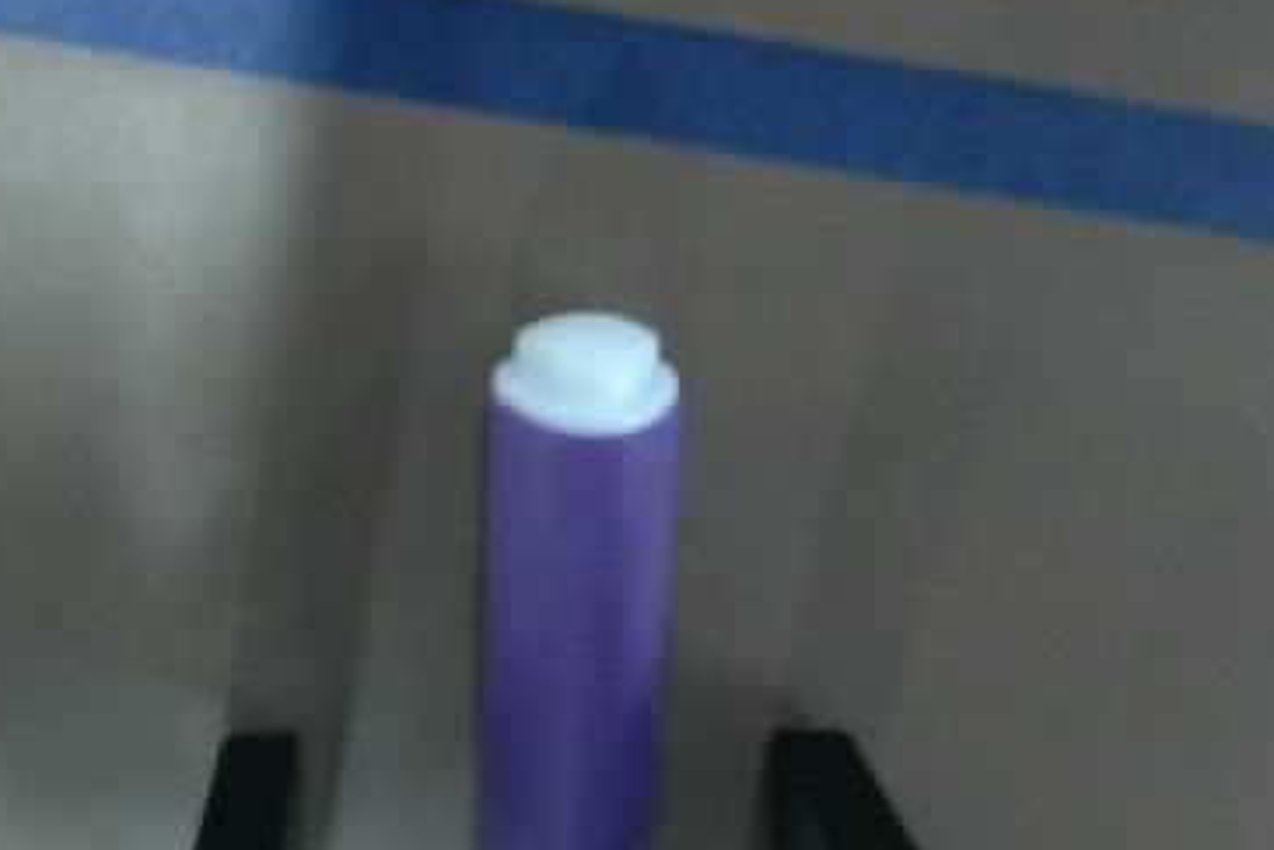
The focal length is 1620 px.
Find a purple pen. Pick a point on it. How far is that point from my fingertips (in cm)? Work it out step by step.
Where the fingertips would meet: pixel (534, 825), depth ≈ 16.0 cm
Purple pen: pixel (582, 445), depth ≈ 13.4 cm
Forward = object depth - fingertip depth = 13.4 - 16.0 = -2.6 cm
Right of the fingertips ≈ 0.2 cm
Down from the fingertips ≈ -4.1 cm
Total distance = √(forward² + right² + down²) = √((-2.6)² + 0.2² + (-4.1)²) = 4.9 cm
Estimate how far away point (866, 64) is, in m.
0.133
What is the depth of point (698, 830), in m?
0.155
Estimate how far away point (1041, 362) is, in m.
0.142
